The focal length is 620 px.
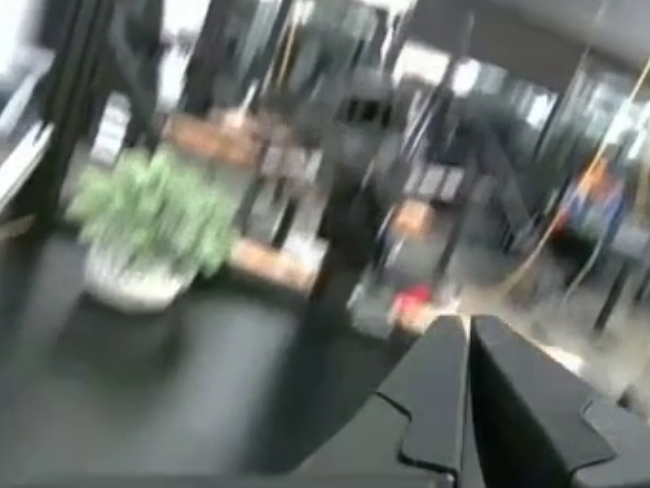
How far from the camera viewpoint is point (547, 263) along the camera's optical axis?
12.924 feet

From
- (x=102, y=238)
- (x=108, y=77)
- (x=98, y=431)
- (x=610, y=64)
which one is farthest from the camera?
(x=610, y=64)

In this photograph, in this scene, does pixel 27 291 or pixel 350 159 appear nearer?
pixel 350 159

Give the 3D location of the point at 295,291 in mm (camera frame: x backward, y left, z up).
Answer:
(-821, 35, -62)

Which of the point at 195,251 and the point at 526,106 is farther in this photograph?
the point at 526,106

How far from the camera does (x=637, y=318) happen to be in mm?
3906

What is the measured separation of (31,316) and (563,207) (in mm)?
3736

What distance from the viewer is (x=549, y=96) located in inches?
149.15

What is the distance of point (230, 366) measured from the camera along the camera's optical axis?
0.642 metres

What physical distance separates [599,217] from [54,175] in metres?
3.694

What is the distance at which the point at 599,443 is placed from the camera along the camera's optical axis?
0.194 ft

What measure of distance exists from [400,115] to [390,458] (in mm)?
519

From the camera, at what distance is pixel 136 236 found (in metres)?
0.637

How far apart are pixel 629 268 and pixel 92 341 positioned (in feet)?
12.928

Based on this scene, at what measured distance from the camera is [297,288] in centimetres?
82.2

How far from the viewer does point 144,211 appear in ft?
2.044

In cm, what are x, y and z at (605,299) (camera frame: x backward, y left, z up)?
(-392.1, -186.7, -37.1)

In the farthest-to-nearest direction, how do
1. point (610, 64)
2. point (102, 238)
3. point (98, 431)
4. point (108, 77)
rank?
point (610, 64)
point (108, 77)
point (102, 238)
point (98, 431)

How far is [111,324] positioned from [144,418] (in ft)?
0.530

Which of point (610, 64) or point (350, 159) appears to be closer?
point (350, 159)

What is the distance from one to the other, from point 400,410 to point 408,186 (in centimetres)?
49.1

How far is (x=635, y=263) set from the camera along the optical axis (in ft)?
12.641

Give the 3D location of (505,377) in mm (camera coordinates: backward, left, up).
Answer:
(-77, -23, -17)
